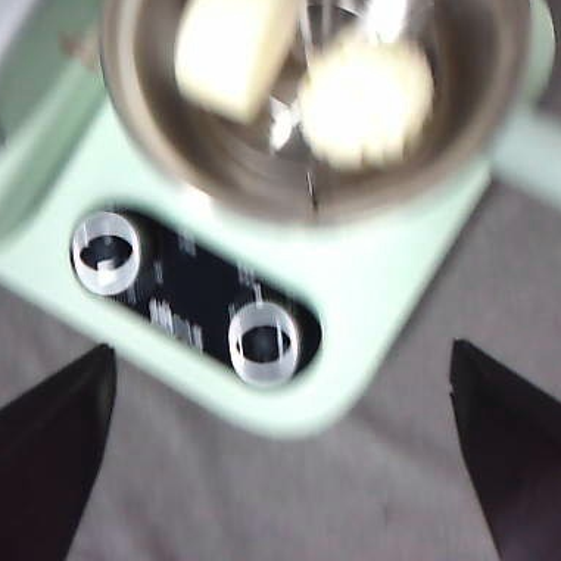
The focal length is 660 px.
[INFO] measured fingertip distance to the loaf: 17 cm
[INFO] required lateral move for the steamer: right
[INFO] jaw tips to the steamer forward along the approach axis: 15 cm
